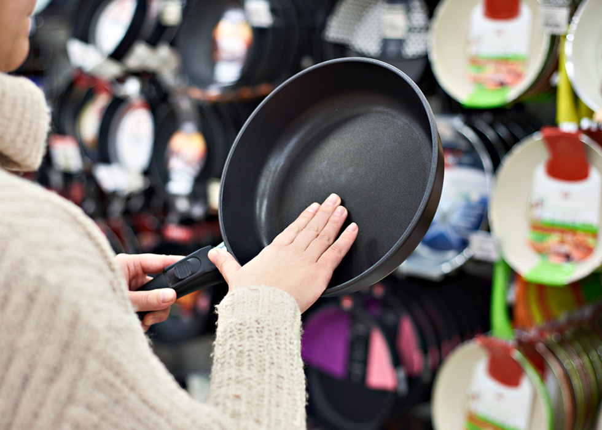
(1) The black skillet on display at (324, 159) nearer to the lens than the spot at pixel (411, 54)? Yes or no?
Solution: Yes
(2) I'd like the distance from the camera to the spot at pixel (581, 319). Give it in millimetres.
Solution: 1220
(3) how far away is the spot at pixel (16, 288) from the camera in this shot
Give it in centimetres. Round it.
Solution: 60
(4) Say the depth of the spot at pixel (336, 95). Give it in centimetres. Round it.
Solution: 90
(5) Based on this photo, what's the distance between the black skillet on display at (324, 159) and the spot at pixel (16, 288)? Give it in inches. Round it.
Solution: 16
